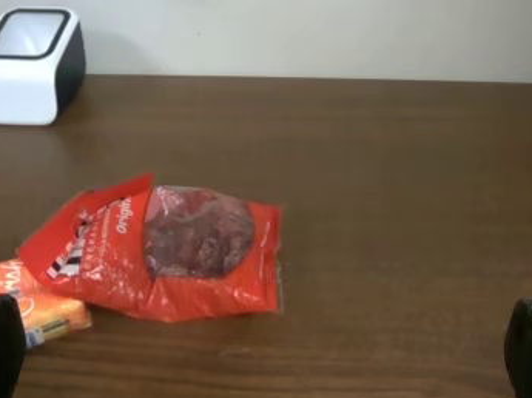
Going 88 mm along the direction the fingers point: short of the red bag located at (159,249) still? (Y/N)

Y

How far to the left or right of where the gripper is pointing is the red bag in mm?

65 mm to the left to line up with the red bag.

